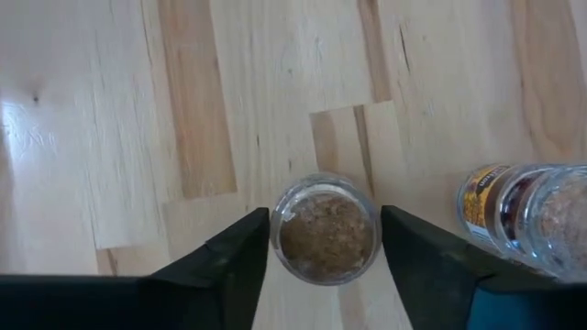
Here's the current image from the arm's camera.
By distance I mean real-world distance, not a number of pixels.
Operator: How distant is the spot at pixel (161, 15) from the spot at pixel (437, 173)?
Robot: Roughly 17.0 centimeters
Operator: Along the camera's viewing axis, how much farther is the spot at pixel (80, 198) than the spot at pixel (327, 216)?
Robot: Roughly 6.3 centimeters
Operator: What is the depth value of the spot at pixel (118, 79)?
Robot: Roughly 16.4 centimeters
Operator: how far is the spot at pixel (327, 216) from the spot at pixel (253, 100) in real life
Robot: Roughly 8.2 centimeters
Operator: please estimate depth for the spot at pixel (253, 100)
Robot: Roughly 15.7 centimeters
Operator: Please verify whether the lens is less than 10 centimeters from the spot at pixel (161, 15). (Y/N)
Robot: N
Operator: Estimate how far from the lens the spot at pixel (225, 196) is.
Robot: Roughly 15.8 centimeters
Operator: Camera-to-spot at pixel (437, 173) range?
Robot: Roughly 14.8 centimeters
